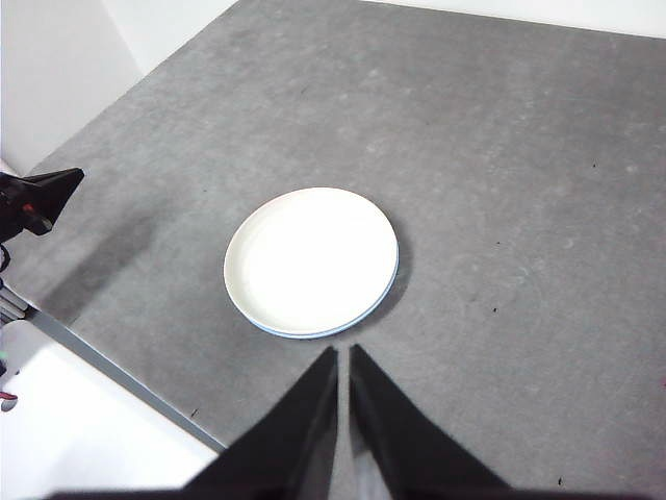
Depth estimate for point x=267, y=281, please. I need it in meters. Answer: around 0.552 m
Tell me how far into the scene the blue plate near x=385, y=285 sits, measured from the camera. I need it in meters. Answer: around 0.512 m
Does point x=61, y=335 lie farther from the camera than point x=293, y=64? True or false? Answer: false
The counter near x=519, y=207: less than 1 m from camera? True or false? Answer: true
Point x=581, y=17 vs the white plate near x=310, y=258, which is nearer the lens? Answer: the white plate near x=310, y=258
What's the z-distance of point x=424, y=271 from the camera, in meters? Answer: around 0.531 m
